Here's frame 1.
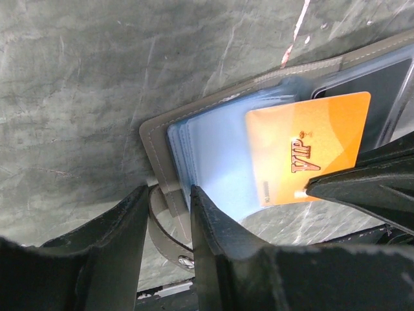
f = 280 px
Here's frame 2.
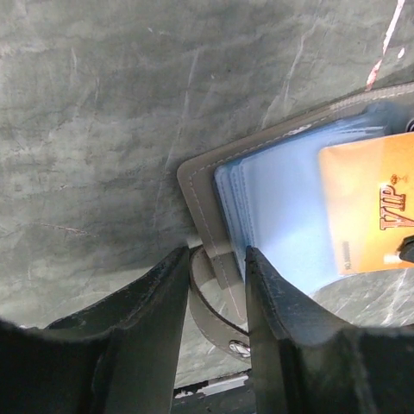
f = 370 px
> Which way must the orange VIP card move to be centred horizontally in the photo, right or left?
left
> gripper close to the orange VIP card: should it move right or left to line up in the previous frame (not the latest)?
right
